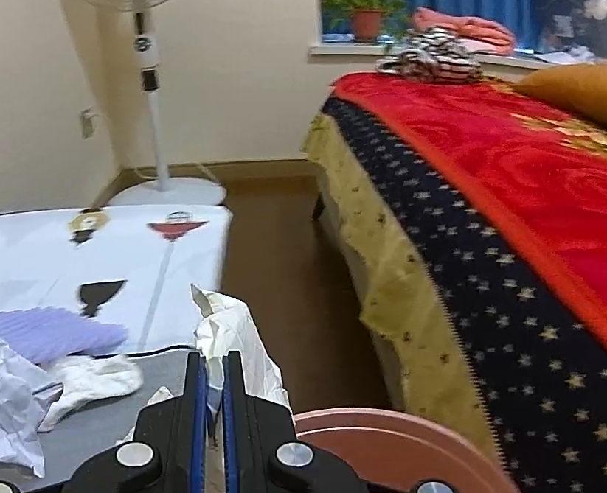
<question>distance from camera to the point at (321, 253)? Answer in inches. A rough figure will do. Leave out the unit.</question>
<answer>51</answer>
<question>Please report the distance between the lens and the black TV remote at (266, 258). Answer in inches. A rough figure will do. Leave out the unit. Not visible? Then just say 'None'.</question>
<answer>None</answer>
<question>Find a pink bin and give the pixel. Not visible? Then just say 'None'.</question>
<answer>(493, 482)</answer>
